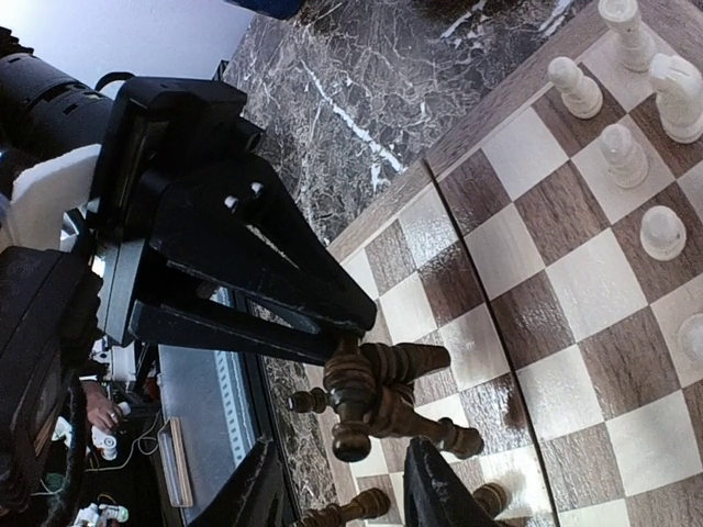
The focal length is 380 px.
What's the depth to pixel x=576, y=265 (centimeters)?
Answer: I'd estimate 11.8 cm.
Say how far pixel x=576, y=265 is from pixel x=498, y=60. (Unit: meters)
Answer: ~0.125 m
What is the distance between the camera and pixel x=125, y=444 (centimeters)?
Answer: Its depth is about 82.1 cm.
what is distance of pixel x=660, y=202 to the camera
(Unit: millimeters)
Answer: About 93 mm.
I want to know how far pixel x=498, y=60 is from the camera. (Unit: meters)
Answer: 0.174 m from the camera.
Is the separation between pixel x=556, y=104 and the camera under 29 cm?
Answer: yes
